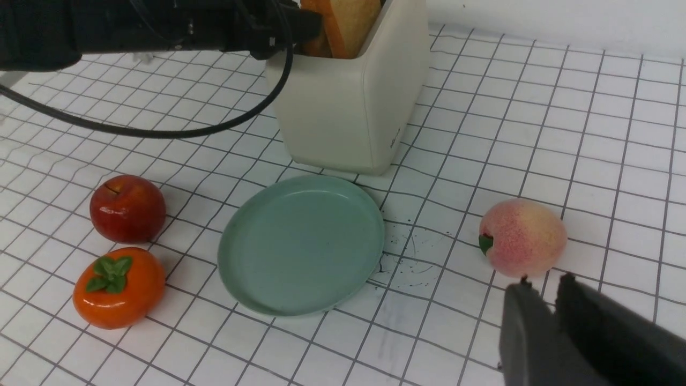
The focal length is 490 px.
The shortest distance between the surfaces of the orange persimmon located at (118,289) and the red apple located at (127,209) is 4.1 cm.
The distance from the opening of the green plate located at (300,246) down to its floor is 1.2 cm.
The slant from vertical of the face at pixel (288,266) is 89°.
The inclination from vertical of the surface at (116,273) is 82°.
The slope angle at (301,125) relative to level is 89°.
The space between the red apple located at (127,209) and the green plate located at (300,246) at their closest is 7.5 cm.
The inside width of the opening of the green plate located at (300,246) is 17.2 cm.
